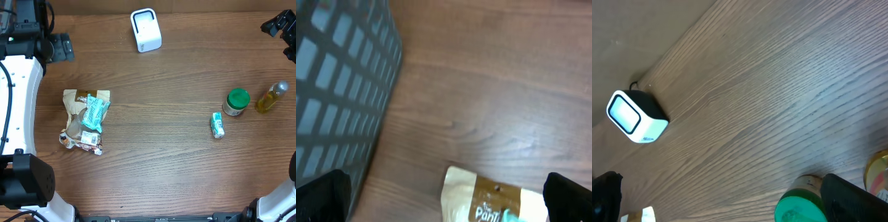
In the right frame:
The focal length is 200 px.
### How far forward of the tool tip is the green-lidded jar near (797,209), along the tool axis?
10.1 centimetres

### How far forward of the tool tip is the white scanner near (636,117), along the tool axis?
32.6 centimetres

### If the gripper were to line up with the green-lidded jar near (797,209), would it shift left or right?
Right

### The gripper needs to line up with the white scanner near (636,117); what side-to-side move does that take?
20.3 centimetres left

